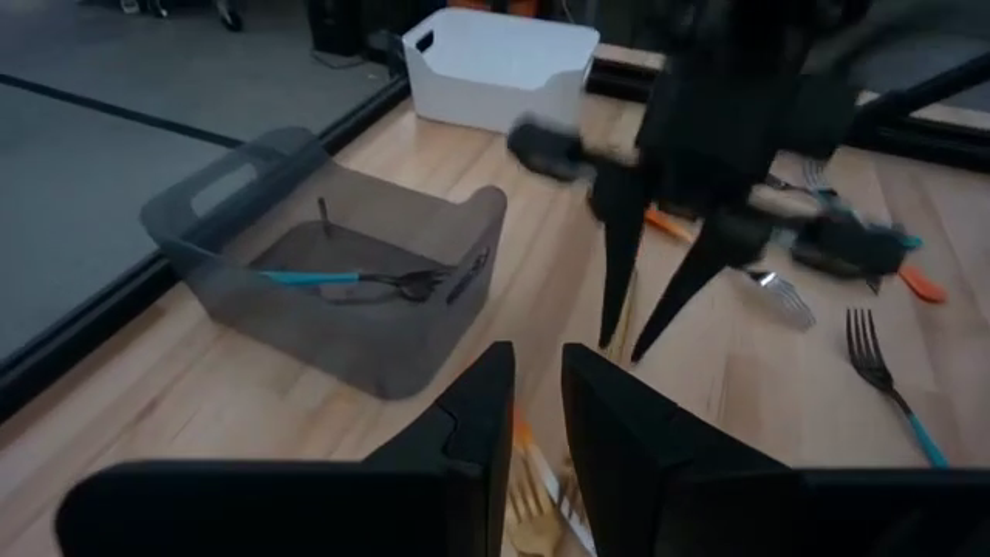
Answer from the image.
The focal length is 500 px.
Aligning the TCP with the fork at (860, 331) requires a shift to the right.
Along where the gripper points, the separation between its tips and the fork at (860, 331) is 22.7 cm.
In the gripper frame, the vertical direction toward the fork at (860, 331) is down.
